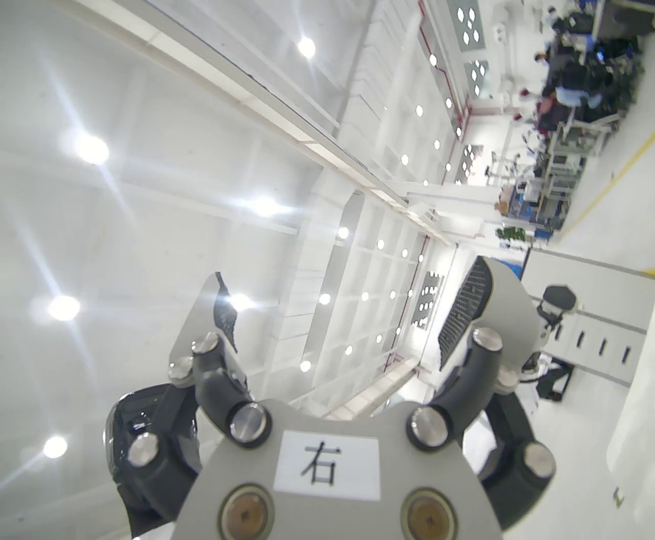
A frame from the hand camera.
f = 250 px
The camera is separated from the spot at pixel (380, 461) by 5.6 centimetres.
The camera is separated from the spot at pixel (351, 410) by 624.2 centimetres.
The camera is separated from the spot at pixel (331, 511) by 4.8 centimetres.
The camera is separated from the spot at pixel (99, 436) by 269.6 centimetres.
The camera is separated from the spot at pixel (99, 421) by 262.0 centimetres.
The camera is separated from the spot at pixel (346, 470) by 5.3 centimetres.
